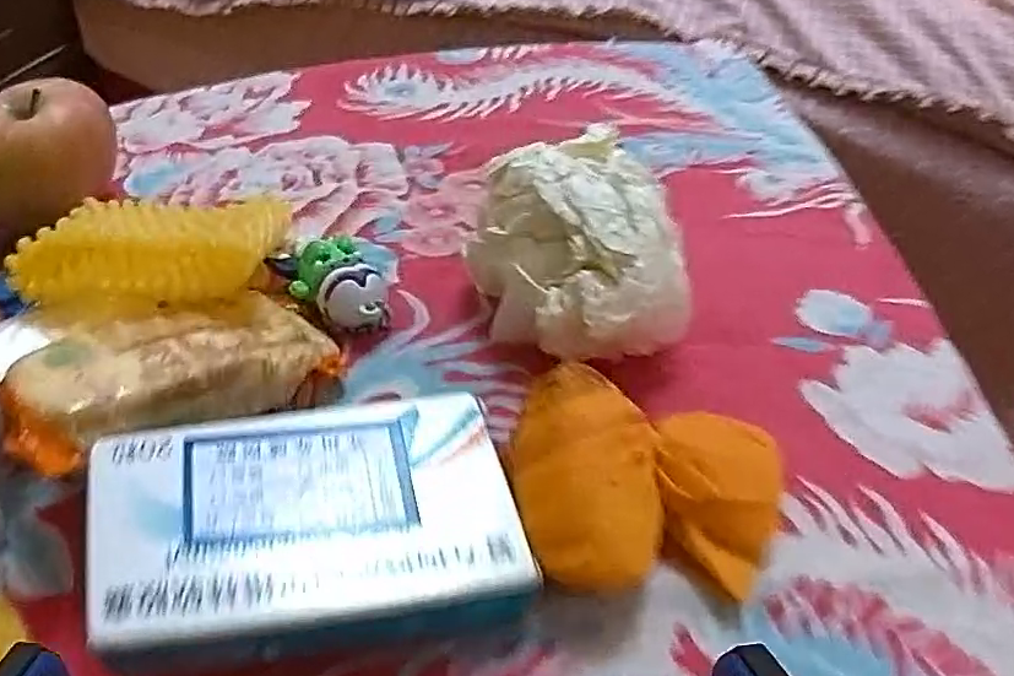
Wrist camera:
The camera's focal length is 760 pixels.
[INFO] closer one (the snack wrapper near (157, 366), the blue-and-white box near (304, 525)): blue-and-white box
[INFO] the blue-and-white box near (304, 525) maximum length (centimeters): 8.9
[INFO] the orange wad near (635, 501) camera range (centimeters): 15.1
